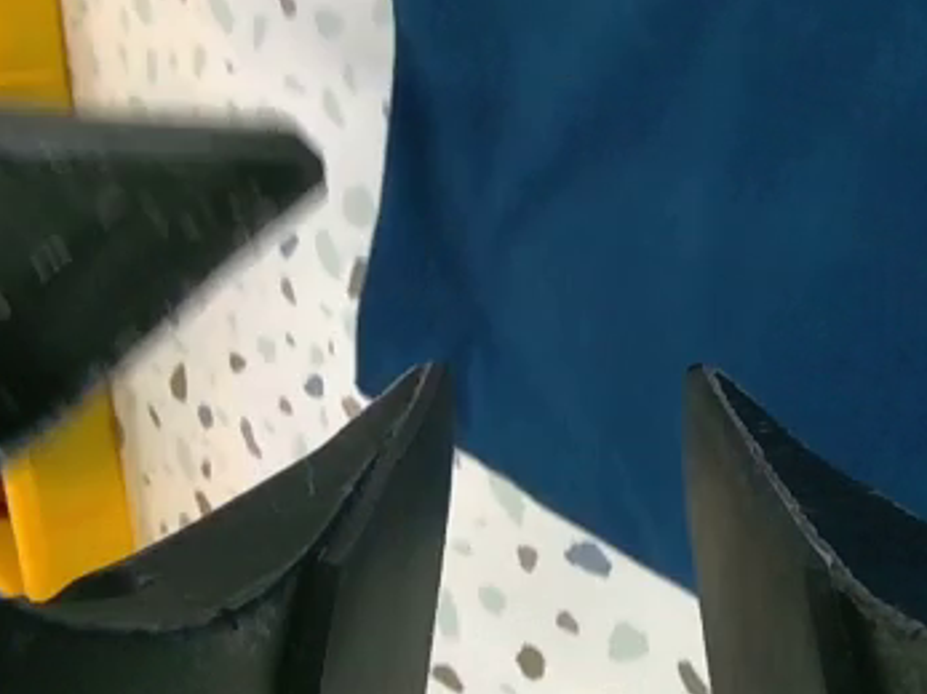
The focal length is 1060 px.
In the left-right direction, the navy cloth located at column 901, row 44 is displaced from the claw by 6.1 centimetres right.
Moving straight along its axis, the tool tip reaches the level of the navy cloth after 7.1 centimetres.
